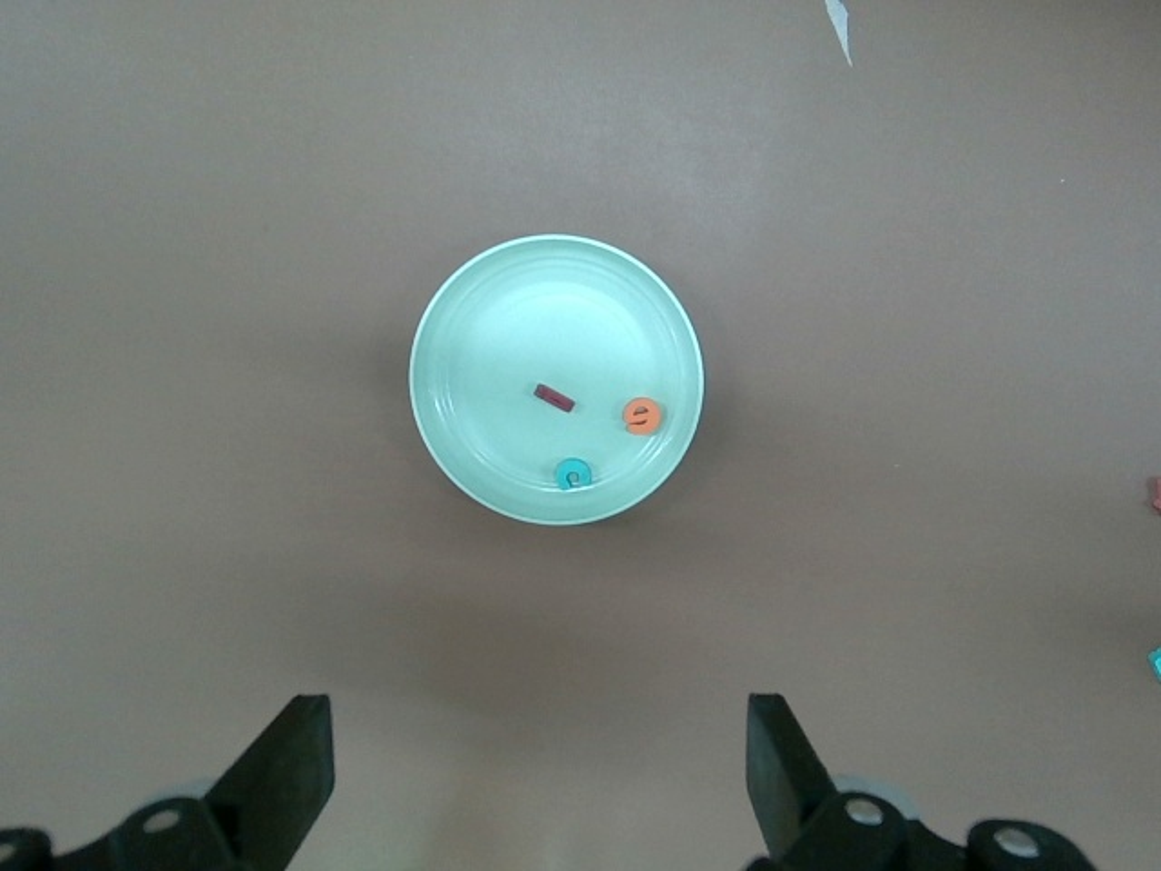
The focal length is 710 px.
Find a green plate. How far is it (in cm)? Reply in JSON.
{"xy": [563, 318], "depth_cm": 48.0}
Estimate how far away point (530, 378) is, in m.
0.491
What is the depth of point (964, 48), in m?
0.434
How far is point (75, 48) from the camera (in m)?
0.445
